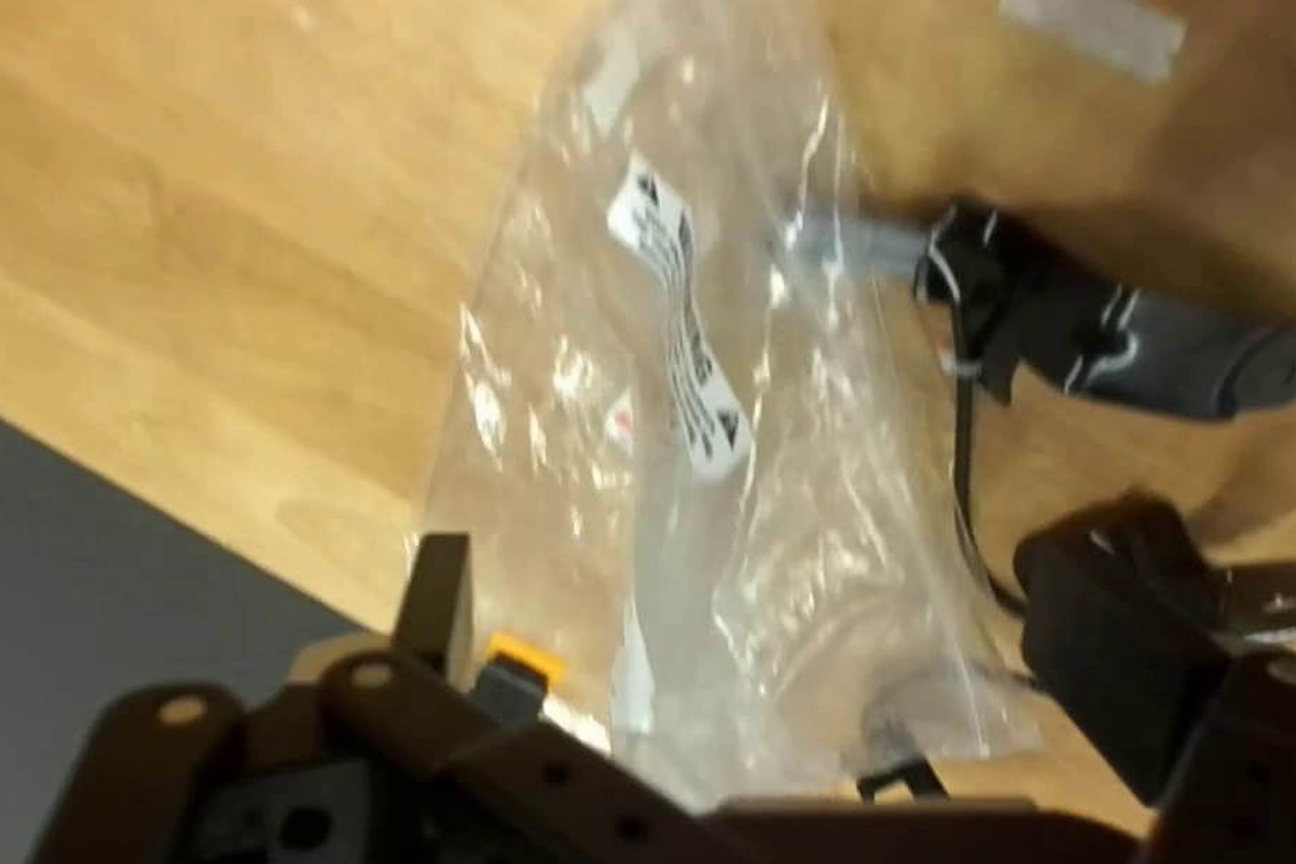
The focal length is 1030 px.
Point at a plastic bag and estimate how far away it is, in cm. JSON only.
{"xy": [691, 482], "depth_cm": 33.2}
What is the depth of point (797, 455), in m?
0.32
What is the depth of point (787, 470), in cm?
32.0
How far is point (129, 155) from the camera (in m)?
0.34
